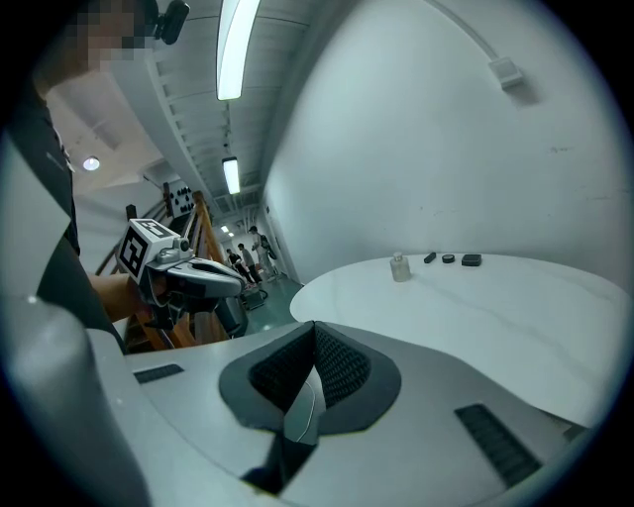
Q1. Along the viewing direction, how far away is the spot at (215, 214) (m)? Use a full sentence.
A1. Measured from the camera, the spot at (215, 214) is 3.61 m away.

Q2. Along the viewing direction, how far away is the spot at (264, 208) (m)? Use a full sentence.
A2. Measured from the camera, the spot at (264, 208) is 3.57 m away.

Q3. Along the viewing direction, how far away is the spot at (320, 167) (m)? Use a full sentence.
A3. Measured from the camera, the spot at (320, 167) is 1.11 m away.

